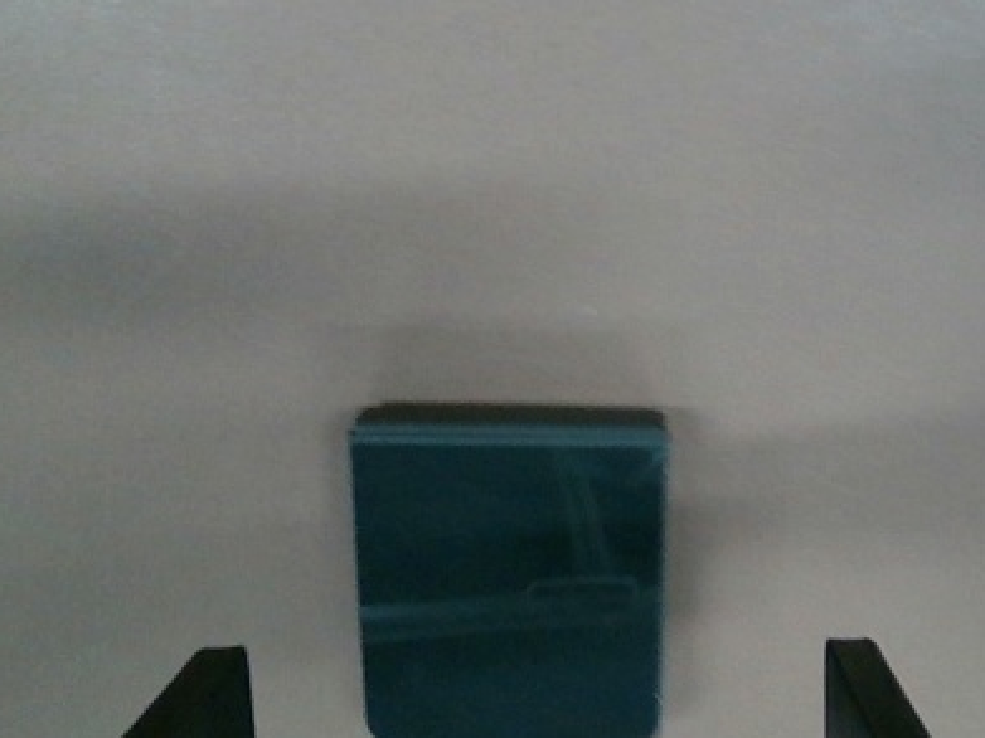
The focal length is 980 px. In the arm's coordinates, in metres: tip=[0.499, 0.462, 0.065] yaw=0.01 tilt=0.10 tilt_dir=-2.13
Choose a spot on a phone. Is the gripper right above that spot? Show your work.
Phone: pixel (512, 578)
Where the gripper would land: (563, 531)
Error right in the picture ≈ -0.011 m
Error up in the picture ≈ -0.011 m
Picture right, in the arm's axes = (cos(yaw), sin(yaw)) = (cos(0.01), sin(0.01)) = (1.000, 0.010)
Picture up, in the arm's axes = (-sin(yaw), cos(yaw)) = (-0.010, 1.000)
Move = error right * picture right + error up * picture up = -0.011 * (1.000, 0.010) + (-0.011) * (-0.010, 1.000) = (-0.011, -0.011) m
New position = tip + move = (0.499, 0.462) + (-0.011, -0.011) = (0.488, 0.451) m
Distance to move = sqrt((-0.011)^2 + (-0.011)^2) = 0.016 m
Lined up (within 0.02 m)? 0.016 < 0.02, so yes
